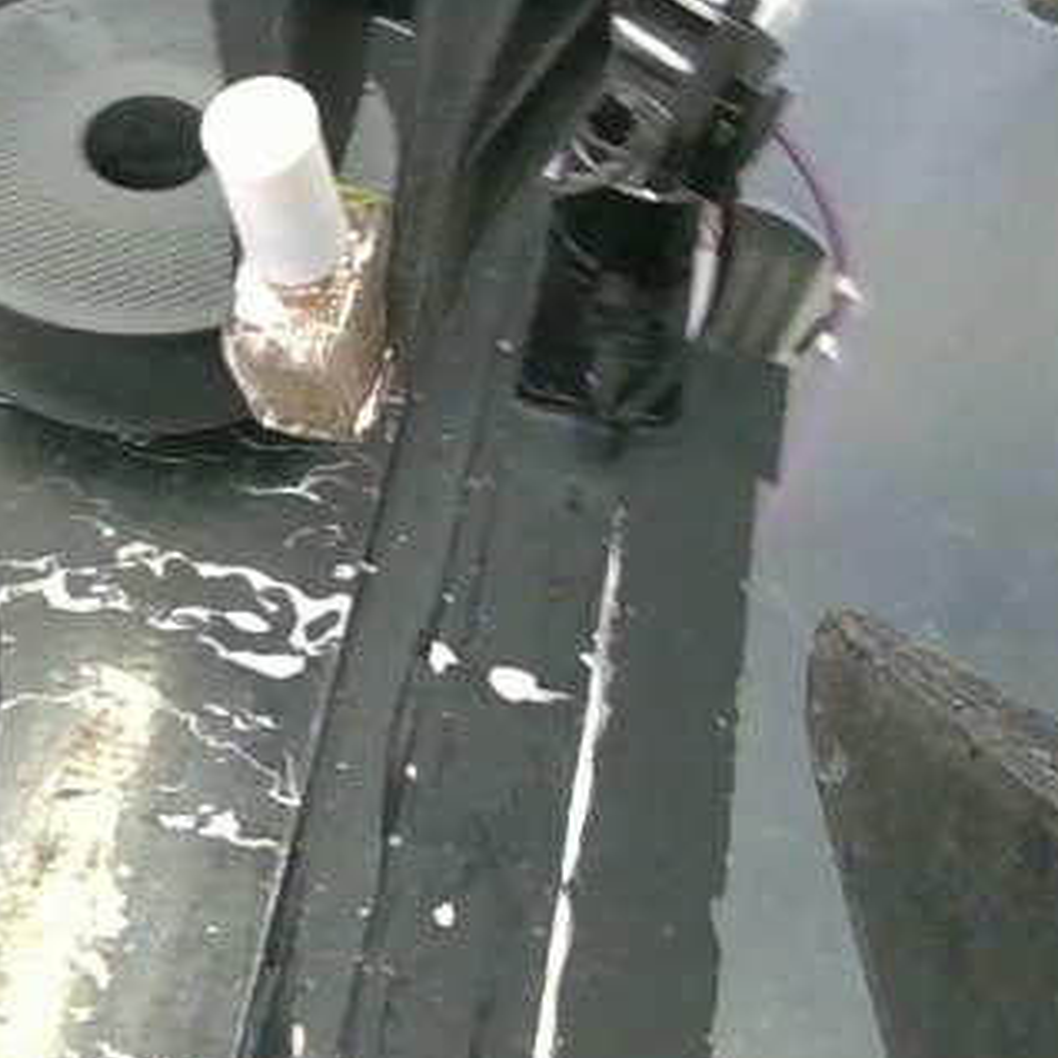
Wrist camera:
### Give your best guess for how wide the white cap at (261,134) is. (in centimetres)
I'd put it at 1.5 centimetres.

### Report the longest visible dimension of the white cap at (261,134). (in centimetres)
3.1 centimetres.

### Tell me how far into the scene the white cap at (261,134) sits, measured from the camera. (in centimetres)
Depth: 19.4 centimetres.

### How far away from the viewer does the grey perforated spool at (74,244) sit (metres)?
It's roughly 0.542 metres from the lens.

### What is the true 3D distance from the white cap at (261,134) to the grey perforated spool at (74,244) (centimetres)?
The distance is about 36.5 centimetres.

